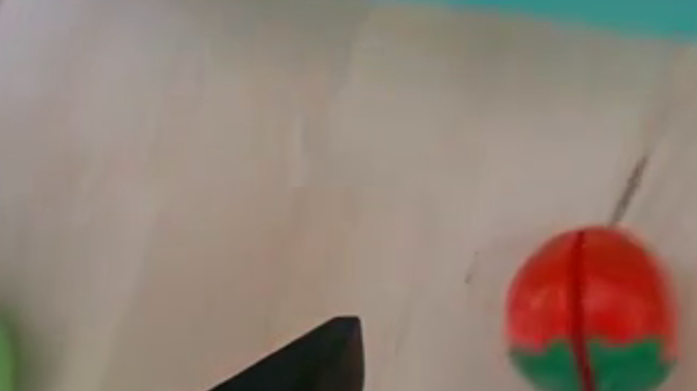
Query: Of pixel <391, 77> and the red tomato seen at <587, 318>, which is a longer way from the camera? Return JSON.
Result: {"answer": "pixel <391, 77>"}
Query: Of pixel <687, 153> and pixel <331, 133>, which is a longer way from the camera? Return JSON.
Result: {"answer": "pixel <331, 133>"}
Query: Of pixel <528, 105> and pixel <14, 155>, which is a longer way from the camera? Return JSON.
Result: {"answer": "pixel <14, 155>"}
